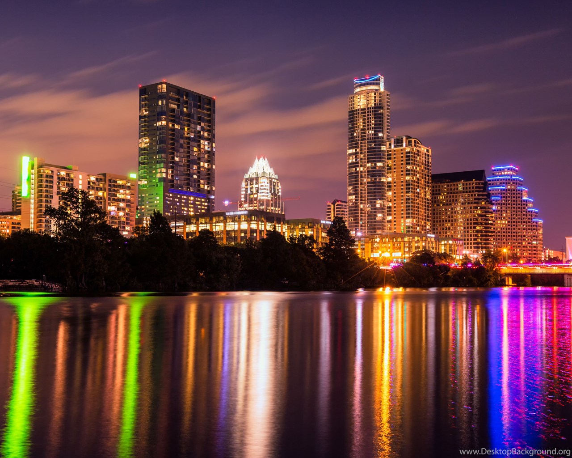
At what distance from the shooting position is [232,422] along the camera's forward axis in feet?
44.2

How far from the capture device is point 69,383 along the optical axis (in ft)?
58.7

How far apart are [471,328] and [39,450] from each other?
102 feet

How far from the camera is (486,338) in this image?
31.5m

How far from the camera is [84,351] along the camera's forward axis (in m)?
25.1

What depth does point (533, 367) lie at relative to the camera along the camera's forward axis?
71.5 ft

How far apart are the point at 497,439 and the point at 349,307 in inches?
1937

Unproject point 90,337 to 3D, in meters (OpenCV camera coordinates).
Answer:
(-10.44, 5.78, 30.33)

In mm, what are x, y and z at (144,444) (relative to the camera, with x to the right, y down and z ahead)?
(-2932, 4470, 11797)

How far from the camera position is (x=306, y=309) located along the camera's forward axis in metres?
56.8

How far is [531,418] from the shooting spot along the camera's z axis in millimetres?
14180

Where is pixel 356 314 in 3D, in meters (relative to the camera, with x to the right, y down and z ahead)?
(6.30, 7.61, 50.59)

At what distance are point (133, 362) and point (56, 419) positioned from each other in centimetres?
843

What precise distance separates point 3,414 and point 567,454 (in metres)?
12.9

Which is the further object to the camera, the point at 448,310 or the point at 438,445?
the point at 448,310

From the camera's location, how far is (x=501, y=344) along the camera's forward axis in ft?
94.6

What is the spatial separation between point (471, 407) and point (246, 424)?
20.0 ft

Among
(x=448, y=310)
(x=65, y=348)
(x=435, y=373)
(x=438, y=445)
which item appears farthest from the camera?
(x=448, y=310)

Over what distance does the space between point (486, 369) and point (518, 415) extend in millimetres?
6994

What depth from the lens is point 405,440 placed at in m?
12.3

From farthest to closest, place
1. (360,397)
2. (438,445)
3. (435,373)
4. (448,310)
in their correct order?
(448,310) → (435,373) → (360,397) → (438,445)

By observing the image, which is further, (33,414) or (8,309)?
(8,309)

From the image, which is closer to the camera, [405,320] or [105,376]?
[105,376]
